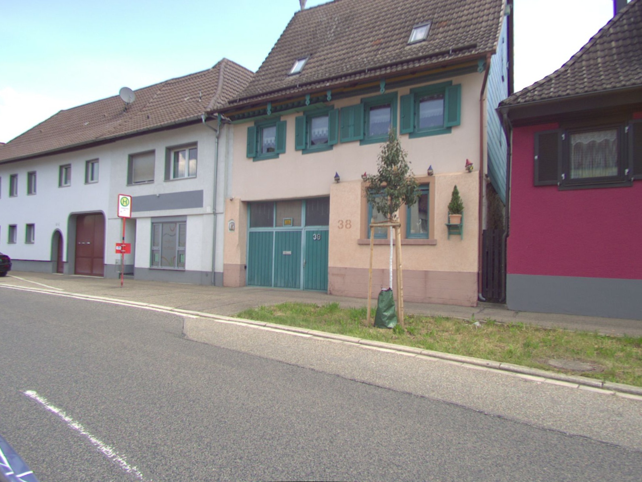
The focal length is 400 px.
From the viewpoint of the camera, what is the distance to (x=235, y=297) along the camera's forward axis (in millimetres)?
10675

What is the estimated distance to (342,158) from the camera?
470 inches

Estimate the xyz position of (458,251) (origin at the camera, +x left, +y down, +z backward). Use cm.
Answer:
(-337, 25, -994)

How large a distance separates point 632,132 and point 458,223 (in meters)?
3.77

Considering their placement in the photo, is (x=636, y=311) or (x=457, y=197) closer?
(x=636, y=311)

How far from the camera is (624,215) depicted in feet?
27.3

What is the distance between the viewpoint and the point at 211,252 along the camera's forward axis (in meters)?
14.4

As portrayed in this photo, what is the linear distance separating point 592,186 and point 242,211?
393 inches

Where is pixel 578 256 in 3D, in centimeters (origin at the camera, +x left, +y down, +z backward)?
(-546, 31, -868)

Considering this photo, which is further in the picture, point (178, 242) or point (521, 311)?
point (178, 242)

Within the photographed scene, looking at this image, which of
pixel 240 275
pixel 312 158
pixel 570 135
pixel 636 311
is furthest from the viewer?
pixel 240 275

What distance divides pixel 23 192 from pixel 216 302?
61.2 ft

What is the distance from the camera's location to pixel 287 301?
991cm

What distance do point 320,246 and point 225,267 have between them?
3.70m

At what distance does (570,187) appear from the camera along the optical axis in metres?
8.79

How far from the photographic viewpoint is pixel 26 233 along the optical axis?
21.4 metres

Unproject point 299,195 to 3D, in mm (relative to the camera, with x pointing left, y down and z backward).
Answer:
(694, -1396, -12645)

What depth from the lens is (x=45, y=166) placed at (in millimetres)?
20648

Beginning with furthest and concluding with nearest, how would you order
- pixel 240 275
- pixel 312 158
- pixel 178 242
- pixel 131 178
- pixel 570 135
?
pixel 131 178
pixel 178 242
pixel 240 275
pixel 312 158
pixel 570 135

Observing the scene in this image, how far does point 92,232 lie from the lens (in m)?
18.8

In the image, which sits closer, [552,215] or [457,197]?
[552,215]

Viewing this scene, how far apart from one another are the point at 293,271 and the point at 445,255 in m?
5.01

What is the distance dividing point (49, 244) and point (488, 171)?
2093cm
